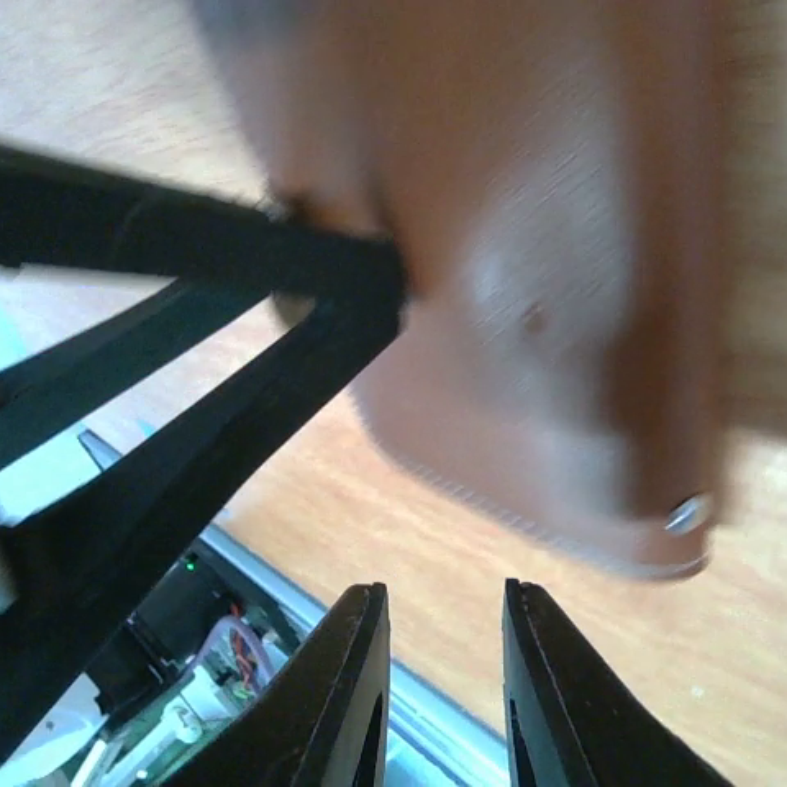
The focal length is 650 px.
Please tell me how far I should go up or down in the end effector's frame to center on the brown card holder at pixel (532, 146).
up 2.5 in
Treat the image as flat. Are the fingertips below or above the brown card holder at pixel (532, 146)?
below
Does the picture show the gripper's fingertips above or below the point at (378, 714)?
above
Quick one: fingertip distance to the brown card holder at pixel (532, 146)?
2.6 in
